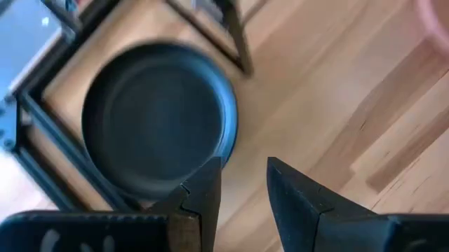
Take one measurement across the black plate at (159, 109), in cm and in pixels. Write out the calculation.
Real span: about 19.9 cm
Edge pixels: (90, 155), (225, 77)
Apparent span = sqrt((225 - 90)^2 + (155 - 77)^2) = 156 px
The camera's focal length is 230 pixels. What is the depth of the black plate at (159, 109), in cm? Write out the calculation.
Distance from the camera = focal length * real span / apparent span = 230 * 19.9 / 156 = 29.3 cm
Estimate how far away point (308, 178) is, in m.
0.08
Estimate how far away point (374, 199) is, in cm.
26.2
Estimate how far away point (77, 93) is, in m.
0.32
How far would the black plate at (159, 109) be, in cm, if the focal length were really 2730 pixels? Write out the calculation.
Distance from the camera = focal length * real span / apparent span = 2730 * 19.9 / 156 = 348.2 cm
